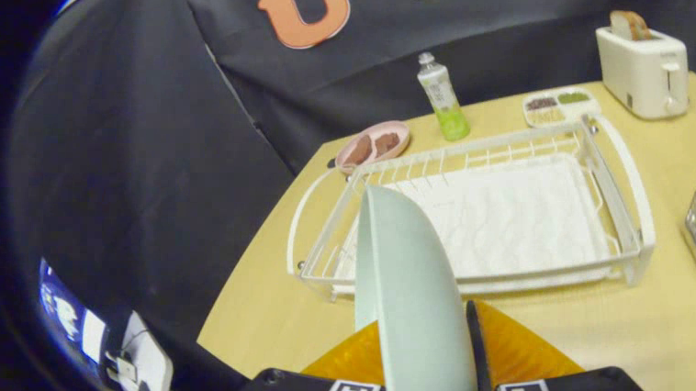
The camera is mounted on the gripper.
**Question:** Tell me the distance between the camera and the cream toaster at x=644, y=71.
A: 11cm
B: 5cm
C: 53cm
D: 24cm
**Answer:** D

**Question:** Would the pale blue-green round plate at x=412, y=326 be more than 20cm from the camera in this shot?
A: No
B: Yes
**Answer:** A

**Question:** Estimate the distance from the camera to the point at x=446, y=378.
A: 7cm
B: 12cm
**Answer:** A

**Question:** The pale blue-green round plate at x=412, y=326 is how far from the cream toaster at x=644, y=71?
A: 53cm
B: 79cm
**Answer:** A

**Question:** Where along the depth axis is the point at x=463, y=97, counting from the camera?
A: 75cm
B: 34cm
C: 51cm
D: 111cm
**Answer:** A

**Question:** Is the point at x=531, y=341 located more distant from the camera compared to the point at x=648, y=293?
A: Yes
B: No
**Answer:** B

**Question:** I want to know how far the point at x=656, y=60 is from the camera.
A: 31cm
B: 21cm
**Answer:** B

